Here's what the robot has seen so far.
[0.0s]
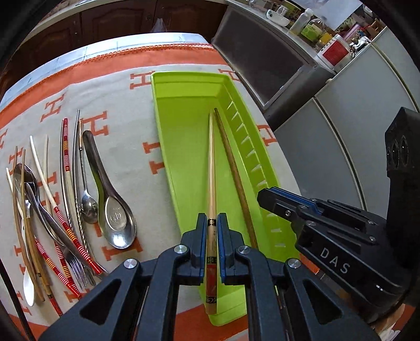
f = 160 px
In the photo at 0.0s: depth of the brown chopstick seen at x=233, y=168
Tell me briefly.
I'd estimate 20.6 cm.
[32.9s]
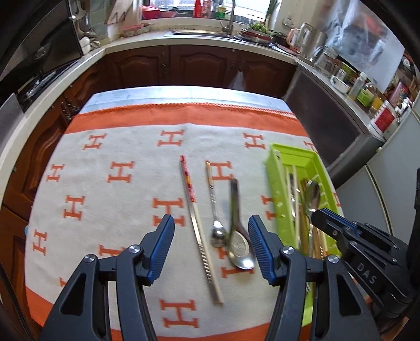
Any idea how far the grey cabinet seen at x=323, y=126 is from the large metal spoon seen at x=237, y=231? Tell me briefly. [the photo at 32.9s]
They're about 72.5 cm apart.
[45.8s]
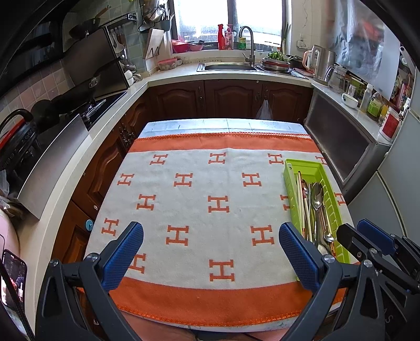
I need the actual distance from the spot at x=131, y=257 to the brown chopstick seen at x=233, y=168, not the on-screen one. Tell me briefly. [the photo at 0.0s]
It comes to 16.3 cm.
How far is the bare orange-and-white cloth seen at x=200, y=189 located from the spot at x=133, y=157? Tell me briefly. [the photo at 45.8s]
Estimated: 26.4 cm.
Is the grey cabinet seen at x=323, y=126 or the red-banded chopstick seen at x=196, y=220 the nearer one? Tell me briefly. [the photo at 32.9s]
The red-banded chopstick, by the look of it.
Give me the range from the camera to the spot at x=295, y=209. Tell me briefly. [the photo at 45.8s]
Around 30.2 cm.
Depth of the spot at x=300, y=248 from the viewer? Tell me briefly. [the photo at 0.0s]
7.6 cm, roughly.
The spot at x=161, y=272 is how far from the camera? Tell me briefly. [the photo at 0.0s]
Maybe 6.1 cm.
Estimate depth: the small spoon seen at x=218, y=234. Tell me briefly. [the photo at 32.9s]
Estimated at 21.6 cm.
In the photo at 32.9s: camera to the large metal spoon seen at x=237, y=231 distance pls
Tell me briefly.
Looks like 22.2 cm.
